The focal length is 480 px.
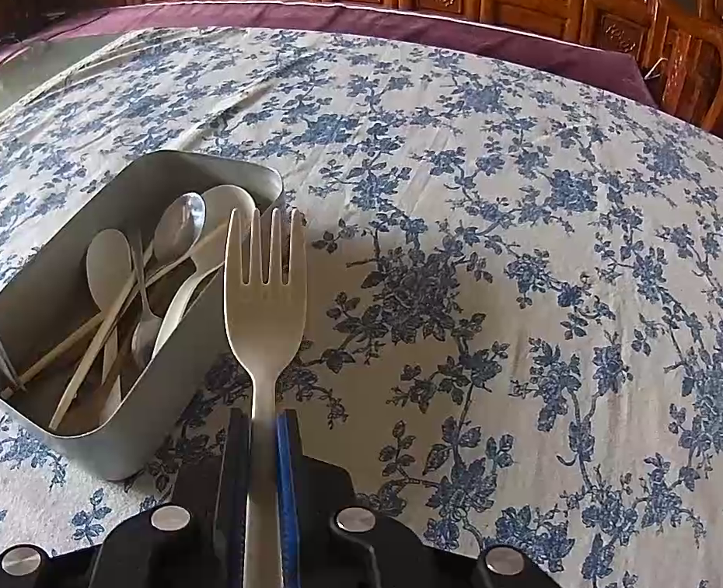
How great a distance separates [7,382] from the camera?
8.86 inches

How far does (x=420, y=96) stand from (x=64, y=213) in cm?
38.0

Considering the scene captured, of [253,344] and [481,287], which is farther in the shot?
[481,287]

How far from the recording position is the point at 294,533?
2.96 inches

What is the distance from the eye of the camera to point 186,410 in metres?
0.24

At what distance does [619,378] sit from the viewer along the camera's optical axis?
267mm

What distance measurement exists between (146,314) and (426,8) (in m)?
1.19

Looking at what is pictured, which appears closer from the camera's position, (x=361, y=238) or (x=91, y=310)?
(x=91, y=310)

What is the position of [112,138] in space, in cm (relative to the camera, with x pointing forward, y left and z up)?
(43.2, 25.3, 16.6)

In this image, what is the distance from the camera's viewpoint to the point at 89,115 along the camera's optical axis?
1.568 ft

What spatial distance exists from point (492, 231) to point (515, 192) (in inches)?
2.36

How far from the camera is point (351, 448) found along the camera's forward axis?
0.23m

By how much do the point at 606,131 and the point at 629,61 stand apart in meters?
0.71

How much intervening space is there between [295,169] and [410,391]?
222 millimetres

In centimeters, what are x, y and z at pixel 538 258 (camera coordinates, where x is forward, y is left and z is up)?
(33.1, -12.9, 2.6)

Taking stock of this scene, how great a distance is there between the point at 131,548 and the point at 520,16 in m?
1.31

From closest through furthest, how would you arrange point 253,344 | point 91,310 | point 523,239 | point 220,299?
point 253,344, point 220,299, point 91,310, point 523,239

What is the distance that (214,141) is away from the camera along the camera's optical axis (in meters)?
0.42

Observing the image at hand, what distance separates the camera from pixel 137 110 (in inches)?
18.65

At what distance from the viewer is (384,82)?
1.680 ft

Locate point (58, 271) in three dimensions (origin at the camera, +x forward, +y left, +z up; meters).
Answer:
(0.261, 0.191, 0.016)

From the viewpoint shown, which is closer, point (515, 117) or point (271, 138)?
point (271, 138)

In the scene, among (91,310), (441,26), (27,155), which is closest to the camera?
(91,310)
